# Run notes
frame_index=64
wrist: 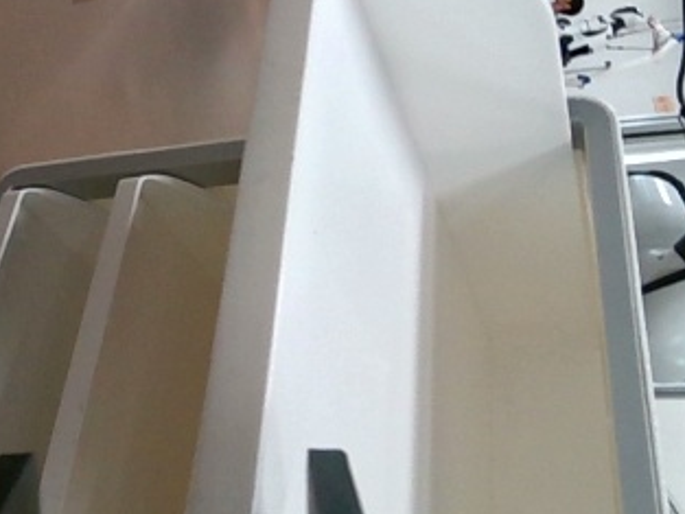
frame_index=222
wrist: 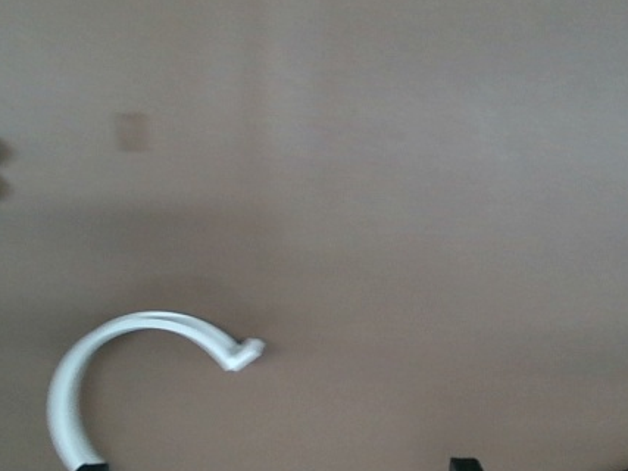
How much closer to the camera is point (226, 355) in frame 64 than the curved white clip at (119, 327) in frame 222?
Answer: 29.3 centimetres.
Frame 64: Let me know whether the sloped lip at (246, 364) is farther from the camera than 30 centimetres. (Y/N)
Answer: N.
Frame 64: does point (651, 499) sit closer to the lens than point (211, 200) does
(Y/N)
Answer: Y.
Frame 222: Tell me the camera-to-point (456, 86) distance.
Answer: 44.4 centimetres.
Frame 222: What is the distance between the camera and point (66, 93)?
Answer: 43.9 centimetres.
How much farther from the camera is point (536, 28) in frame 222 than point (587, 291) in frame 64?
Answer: 11.9 centimetres.
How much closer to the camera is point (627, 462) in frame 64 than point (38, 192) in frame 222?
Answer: 17.6 centimetres.
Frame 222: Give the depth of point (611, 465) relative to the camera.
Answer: 48.5 centimetres.
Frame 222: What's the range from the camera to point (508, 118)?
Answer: 44.8 centimetres.
